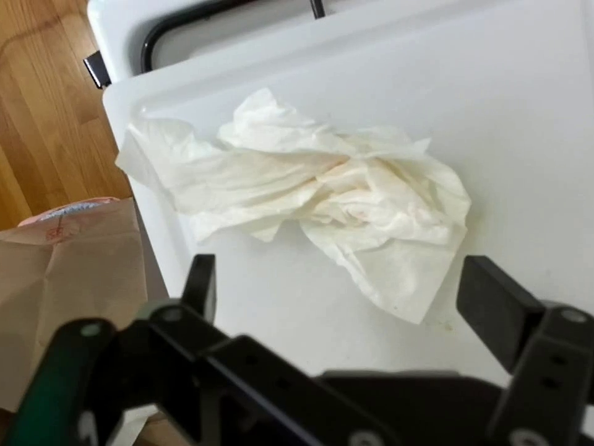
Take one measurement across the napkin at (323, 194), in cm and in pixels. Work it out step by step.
Physical span ≈ 18.8 cm
Edge pixels: (130, 121), (459, 246)
Apparent span = √((459 - 130)² + (246 - 121)²) = 352 px
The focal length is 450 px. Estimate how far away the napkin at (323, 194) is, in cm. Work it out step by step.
Depth = focal length · physical span / apparent span = 450 · 18.8 / 352 = 24.0 cm
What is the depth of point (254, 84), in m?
0.256
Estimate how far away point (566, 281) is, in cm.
27.4
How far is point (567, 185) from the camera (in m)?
0.264
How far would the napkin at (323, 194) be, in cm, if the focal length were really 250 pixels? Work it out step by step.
Depth = focal length · physical span / apparent span = 250 · 18.8 / 352 = 13.4 cm
